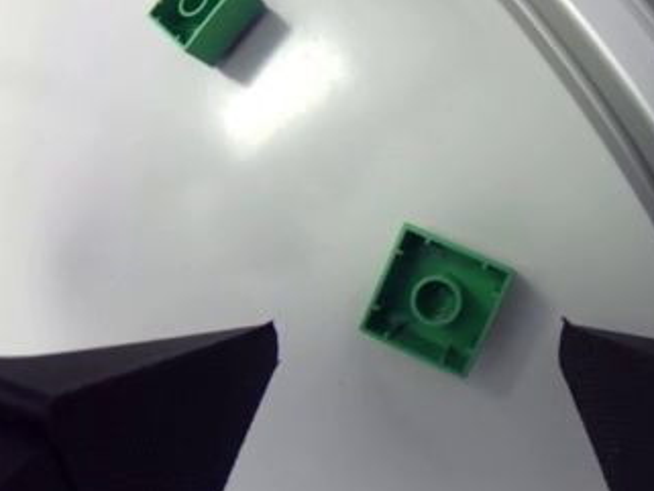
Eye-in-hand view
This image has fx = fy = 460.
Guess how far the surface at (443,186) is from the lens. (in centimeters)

About 13.7 centimeters.

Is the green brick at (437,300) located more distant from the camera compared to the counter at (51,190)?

No.

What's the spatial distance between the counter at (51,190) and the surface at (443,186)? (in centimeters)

About 18.9 centimeters.

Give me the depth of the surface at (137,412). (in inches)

About 2.7 inches.

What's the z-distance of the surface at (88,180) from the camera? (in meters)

About 0.192 meters.

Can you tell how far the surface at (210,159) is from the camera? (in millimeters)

About 167 millimeters.

